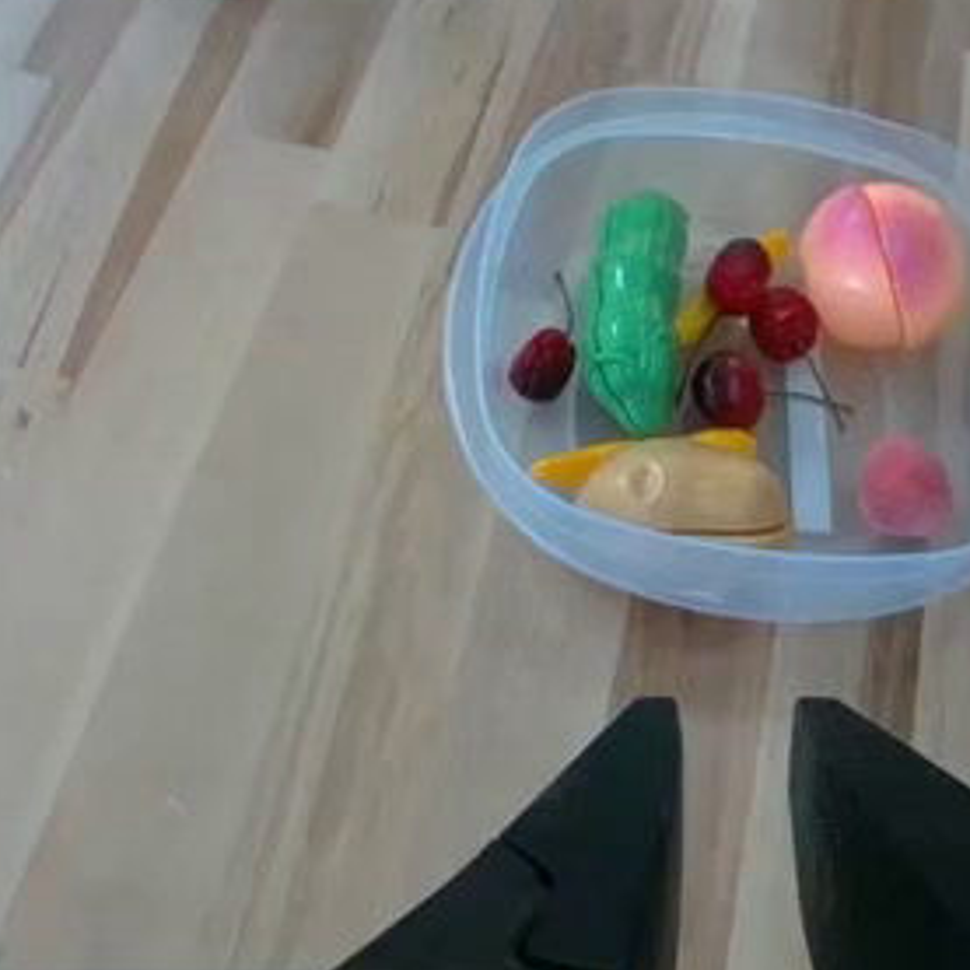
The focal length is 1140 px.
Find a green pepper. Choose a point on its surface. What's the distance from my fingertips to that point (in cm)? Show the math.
Where the fingertips would meet: at (759, 760), depth ≈ 11.0 cm
Green pepper: at (632, 288), depth ≈ 33.7 cm
Forward = object depth − fingertip depth = 33.7 − 11.0 = 22.7 cm
Right of the fingertips ≈ -1.7 cm
Down from the fingertips ≈ -10.0 cm
Distance = √(forward² + right² + down²) = √(22.7² + (-1.7)² + (-10.0)²) = 24.9 cm
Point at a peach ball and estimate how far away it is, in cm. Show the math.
Position in the image: (880, 239)
Opposite edges: (803, 267), (964, 267)
Span in pixels = 964 − 803 = 161 px
Physical span ≈ 4.9 cm
Distance = focal length × physical span ÷ span in pixels = 1140 × 4.9 ÷ 161 = 34.7 cm
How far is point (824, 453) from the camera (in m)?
0.356
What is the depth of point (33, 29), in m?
0.398
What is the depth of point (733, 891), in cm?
29.8
